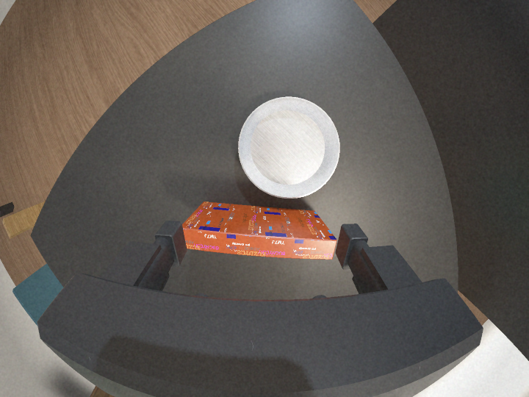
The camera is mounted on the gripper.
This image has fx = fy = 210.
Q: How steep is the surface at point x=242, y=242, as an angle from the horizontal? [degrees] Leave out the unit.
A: 0
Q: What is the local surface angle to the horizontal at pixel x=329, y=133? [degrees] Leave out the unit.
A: 59
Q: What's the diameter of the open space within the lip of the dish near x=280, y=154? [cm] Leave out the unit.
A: 10
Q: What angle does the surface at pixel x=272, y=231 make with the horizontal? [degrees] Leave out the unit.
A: 90
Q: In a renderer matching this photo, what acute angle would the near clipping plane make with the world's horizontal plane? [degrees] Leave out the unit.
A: 15
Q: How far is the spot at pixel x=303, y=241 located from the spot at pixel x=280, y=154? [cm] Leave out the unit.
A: 10
